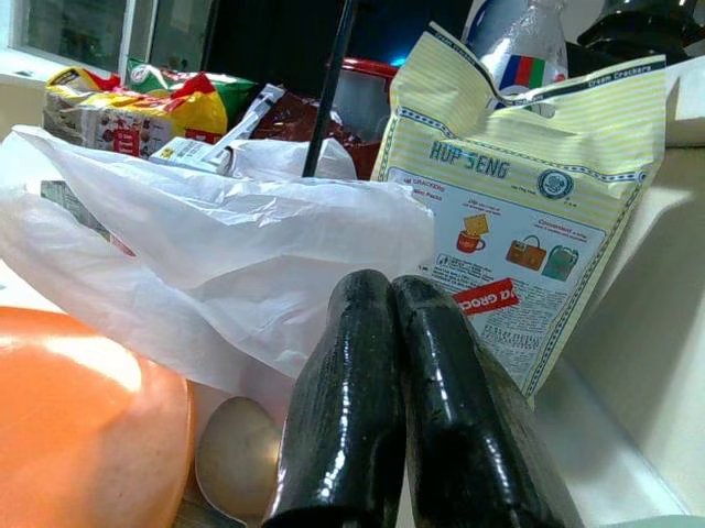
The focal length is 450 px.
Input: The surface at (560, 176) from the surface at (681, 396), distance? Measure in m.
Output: About 0.126m.
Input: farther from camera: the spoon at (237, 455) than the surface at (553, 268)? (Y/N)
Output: N.
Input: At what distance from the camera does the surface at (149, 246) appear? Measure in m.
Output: About 0.171m.
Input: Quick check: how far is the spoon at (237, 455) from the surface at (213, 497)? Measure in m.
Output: About 0.021m.
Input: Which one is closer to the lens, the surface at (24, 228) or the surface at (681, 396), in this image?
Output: The surface at (24, 228).
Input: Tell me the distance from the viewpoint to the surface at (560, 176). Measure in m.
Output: About 0.238m.
